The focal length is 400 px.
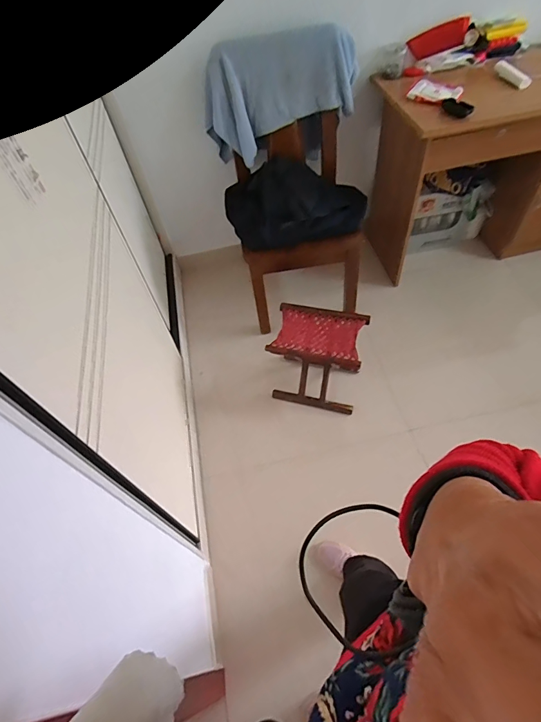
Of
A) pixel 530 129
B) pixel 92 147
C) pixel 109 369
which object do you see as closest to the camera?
pixel 109 369

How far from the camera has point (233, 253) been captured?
190.3cm

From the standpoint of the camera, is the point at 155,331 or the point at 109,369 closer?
the point at 109,369

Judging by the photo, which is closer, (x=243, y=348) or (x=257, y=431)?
(x=257, y=431)

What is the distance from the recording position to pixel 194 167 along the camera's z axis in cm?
167.7

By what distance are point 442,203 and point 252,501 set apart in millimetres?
1491

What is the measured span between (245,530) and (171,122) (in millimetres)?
1565

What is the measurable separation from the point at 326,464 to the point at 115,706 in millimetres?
1272

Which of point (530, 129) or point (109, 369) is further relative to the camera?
point (530, 129)

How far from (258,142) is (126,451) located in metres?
1.23

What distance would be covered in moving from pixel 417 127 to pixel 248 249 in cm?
68.9

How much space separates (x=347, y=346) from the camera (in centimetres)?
134.0

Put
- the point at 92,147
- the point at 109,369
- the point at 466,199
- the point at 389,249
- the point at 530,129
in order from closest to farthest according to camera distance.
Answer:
the point at 109,369, the point at 92,147, the point at 530,129, the point at 466,199, the point at 389,249

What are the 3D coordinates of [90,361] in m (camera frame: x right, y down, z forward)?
(-0.317, 0.001, 0.700)

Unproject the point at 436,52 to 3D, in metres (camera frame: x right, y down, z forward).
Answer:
(0.629, -1.165, 1.502)

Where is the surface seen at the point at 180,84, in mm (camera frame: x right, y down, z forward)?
(-332, -1019, 1467)

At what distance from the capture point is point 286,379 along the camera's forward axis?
1607 millimetres

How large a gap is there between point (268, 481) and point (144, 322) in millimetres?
737

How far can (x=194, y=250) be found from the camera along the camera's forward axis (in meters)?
1.89

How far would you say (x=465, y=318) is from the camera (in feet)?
6.95

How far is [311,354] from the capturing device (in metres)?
1.34

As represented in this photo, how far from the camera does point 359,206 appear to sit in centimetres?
150.5

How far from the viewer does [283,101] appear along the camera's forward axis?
145.0 cm
